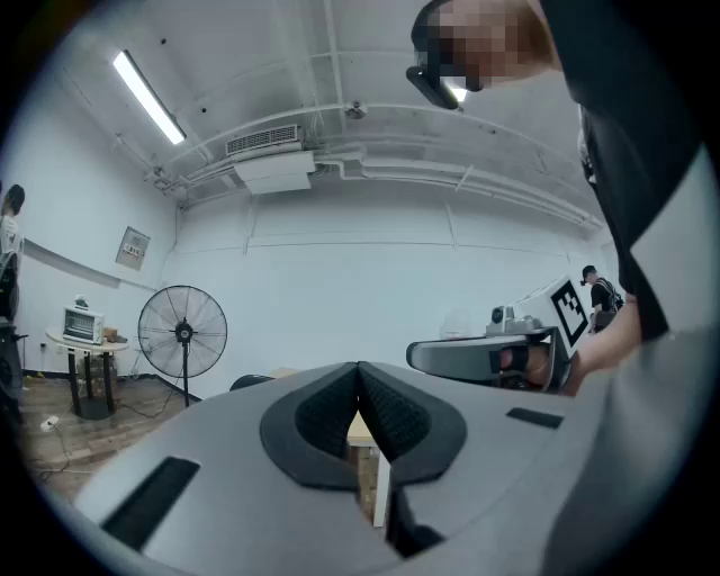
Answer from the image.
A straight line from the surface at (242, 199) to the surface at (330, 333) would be 2.5m long.
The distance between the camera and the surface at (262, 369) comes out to 1.7m.
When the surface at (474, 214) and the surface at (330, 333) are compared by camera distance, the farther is the surface at (474, 214).
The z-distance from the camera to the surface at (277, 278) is 2.0m.
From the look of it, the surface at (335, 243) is 2.0m from the camera.
